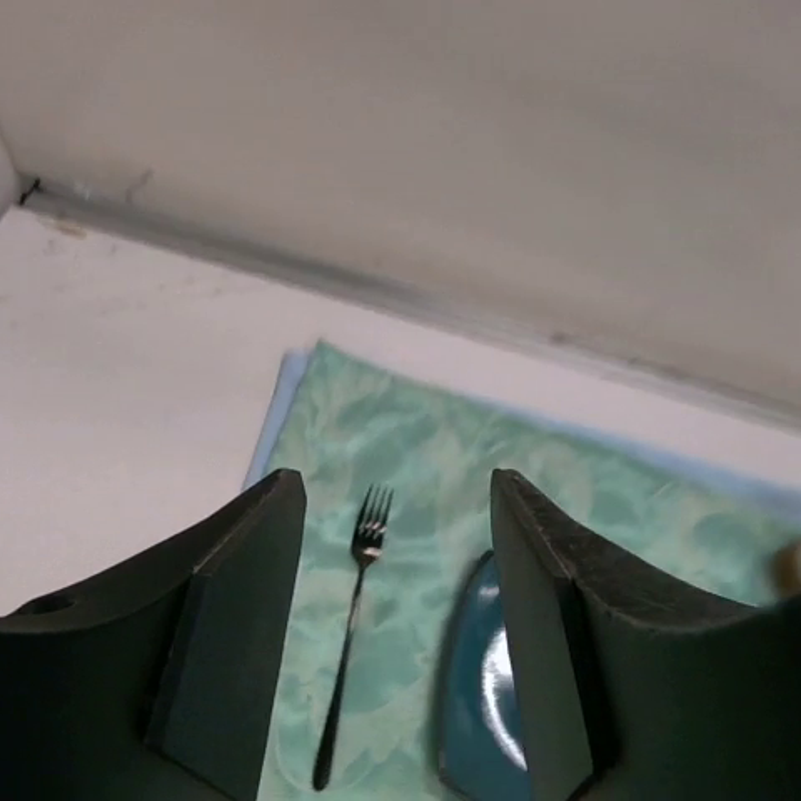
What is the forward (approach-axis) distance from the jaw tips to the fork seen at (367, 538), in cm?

15.7 centimeters.

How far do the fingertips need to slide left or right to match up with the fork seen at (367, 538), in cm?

Left by 3.2 centimeters.

